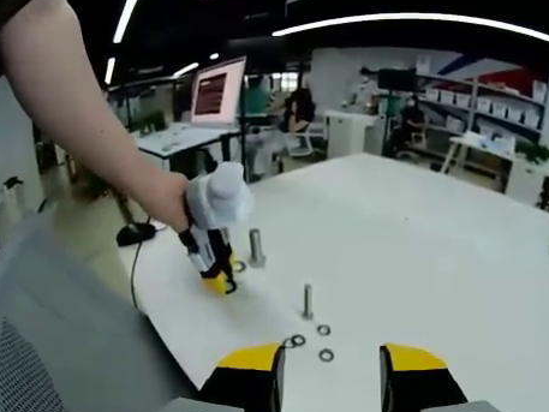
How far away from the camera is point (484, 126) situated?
11.510 feet

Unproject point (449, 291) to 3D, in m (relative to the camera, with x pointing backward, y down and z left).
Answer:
(-0.340, 0.143, -0.297)

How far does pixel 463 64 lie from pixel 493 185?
2855 mm

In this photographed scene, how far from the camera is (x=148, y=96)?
199.25 inches

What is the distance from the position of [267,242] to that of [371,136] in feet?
12.596

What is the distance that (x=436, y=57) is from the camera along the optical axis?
3939 millimetres

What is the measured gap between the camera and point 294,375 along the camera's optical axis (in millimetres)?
251

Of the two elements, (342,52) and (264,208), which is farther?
(342,52)

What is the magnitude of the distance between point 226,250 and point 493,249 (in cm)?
59.5

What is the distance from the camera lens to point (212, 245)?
1.169 ft

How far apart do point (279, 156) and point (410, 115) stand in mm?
3162

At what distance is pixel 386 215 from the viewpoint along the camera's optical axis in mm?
610

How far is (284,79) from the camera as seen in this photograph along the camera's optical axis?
5.514m

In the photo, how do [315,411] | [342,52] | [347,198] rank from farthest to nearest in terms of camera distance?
[342,52] > [347,198] > [315,411]

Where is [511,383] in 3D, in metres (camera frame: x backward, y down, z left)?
(-0.154, 0.229, -0.297)

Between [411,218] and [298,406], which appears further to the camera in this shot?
[411,218]

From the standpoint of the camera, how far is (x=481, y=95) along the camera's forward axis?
3397mm

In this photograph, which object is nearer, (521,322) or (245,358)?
(245,358)

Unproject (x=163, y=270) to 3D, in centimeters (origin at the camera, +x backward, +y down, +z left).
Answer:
(-45.3, 11.9, 22.1)

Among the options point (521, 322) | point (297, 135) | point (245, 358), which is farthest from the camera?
point (297, 135)

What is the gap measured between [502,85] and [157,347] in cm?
592.4

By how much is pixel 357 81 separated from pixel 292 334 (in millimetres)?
6143

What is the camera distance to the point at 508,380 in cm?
16.0
